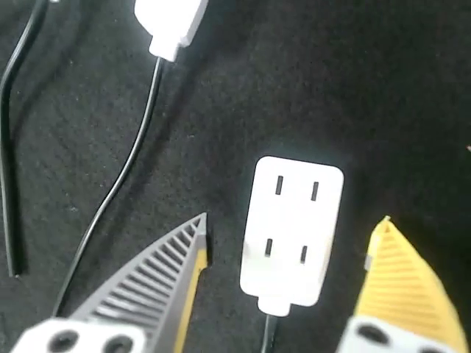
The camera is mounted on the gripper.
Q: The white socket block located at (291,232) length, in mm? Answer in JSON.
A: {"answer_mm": 56}
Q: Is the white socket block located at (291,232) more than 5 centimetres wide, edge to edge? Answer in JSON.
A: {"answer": false}
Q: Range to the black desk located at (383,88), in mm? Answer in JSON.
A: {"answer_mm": 124}
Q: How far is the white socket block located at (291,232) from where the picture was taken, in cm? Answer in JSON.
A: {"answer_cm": 11.5}
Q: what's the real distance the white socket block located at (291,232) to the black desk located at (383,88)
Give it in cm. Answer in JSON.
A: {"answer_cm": 6.3}
